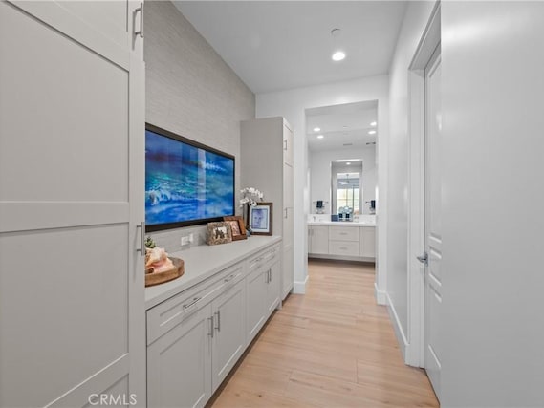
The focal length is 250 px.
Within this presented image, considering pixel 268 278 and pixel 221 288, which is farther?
pixel 268 278

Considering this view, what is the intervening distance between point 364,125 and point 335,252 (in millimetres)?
2429

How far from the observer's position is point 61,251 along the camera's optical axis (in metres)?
0.68

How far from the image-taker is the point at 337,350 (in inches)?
83.2

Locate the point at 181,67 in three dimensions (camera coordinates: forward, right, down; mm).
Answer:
(2071, -761, -1140)

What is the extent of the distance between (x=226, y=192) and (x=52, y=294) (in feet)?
6.85

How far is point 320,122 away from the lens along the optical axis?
4309 mm

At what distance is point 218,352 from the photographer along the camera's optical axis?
59.2 inches

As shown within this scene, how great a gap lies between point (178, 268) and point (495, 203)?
129 centimetres

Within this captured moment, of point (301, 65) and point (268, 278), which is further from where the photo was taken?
point (301, 65)

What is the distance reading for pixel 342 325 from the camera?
2.55 metres

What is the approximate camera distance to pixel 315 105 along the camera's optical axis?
3.37m

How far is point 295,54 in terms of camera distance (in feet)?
8.77

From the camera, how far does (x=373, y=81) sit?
314 centimetres

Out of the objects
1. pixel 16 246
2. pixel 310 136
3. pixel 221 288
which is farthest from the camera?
pixel 310 136

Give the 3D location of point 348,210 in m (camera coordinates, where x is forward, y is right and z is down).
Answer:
(5.48, 1.65, 0.15)

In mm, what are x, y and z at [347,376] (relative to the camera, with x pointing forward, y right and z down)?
(1793, 534, 1231)

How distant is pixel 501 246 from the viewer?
2.39 ft

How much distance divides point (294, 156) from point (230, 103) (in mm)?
1113

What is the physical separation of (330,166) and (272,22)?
382 centimetres

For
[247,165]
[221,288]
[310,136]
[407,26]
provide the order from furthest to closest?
[310,136] → [247,165] → [407,26] → [221,288]

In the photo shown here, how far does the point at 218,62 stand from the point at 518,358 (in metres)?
3.02

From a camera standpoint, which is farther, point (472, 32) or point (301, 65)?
point (301, 65)
